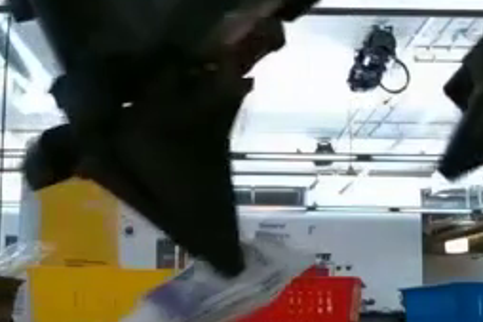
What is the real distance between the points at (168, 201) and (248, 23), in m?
0.091
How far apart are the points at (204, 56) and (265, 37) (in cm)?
6.9
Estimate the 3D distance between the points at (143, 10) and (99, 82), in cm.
8.3
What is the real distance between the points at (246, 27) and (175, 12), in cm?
10.0
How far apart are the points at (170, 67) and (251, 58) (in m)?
0.089
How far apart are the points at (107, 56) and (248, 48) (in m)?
0.086
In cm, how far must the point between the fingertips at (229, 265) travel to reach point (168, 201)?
3.9
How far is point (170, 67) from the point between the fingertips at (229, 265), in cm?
8.4
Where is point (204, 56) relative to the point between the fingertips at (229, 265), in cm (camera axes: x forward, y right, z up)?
-2.8, -1.1, 7.9
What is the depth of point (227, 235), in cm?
25.3
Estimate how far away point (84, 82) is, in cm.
25.5
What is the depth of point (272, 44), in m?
0.296
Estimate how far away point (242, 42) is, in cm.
29.1
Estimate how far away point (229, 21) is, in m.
0.214
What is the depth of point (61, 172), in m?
0.326
